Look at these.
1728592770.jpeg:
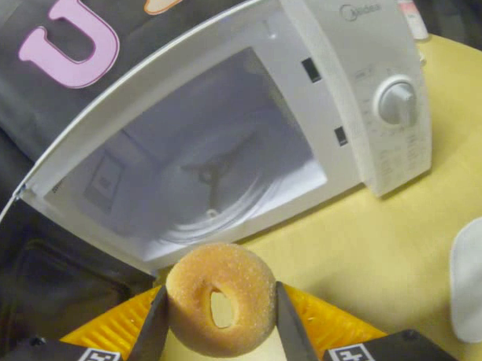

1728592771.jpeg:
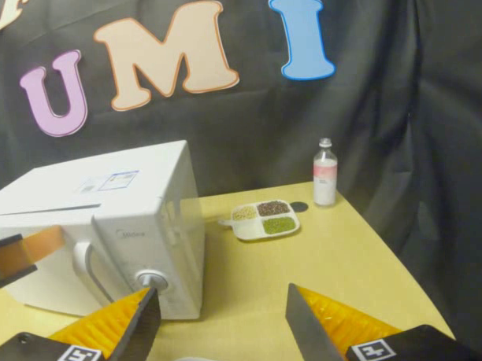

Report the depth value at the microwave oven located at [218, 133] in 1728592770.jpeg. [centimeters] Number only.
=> 42.3
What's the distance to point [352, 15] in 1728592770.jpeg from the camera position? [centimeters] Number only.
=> 11.6
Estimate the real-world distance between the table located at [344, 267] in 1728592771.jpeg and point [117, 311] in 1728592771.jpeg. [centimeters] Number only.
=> 41.2
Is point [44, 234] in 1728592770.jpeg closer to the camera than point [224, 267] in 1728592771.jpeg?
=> yep
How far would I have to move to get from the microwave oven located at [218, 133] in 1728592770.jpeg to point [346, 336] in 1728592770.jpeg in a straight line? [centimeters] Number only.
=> 39.1
